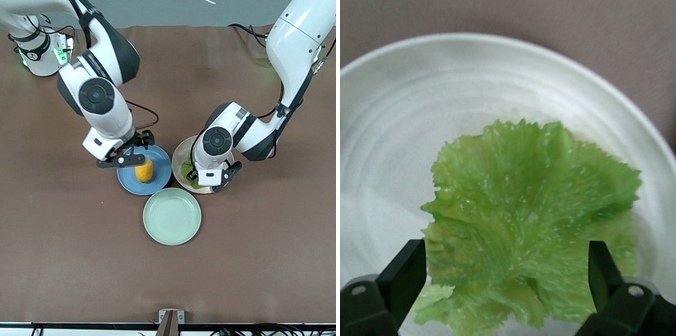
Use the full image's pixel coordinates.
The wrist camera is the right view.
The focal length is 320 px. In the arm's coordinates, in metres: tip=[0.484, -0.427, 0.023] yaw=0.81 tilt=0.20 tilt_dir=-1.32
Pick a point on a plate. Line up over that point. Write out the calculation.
Plate: pixel (350, 147)
Going straight down, the gripper lands at: (506, 262)
Offset right in the picture ≈ -0.088 m
Offset up in the picture ≈ 0.056 m
Picture right, in the arm's axes = (cos(yaw), sin(yaw)) = (cos(0.81), sin(0.81)) = (0.689, 0.724)
Picture up, in the arm's axes = (-sin(yaw), cos(yaw)) = (-0.724, 0.689)
Move = offset right · picture right + offset up · picture up = -0.088 · (0.689, 0.724) + 0.056 · (-0.724, 0.689) = (-0.101, -0.025) m
New position = tip + move = (0.484, -0.427) + (-0.101, -0.025) = (0.383, -0.452) m
Distance to move = √((-0.101)² + (-0.025)²) = 0.104 m
Lined up already (within 0.02 m)? 0.104 ≥ 0.02, so no
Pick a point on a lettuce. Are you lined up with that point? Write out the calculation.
Lettuce: pixel (528, 225)
Going straight down, the gripper lands at: (506, 262)
Offset right in the picture ≈ 0.012 m
Offset up in the picture ≈ 0.024 m
Picture right, in the arm's axes = (cos(yaw), sin(yaw)) = (cos(0.81), sin(0.81)) = (0.689, 0.724)
Picture up, in the arm's axes = (-sin(yaw), cos(yaw)) = (-0.724, 0.689)
Move = offset right · picture right + offset up · picture up = 0.012 · (0.689, 0.724) + 0.024 · (-0.724, 0.689) = (-0.009, 0.025) m
New position = tip + move = (0.484, -0.427) + (-0.009, 0.025) = (0.475, -0.402) m
Distance to move = √((-0.009)² + 0.025²) = 0.027 m
Lined up (within 0.02 m)? 0.027 ≥ 0.02, so no
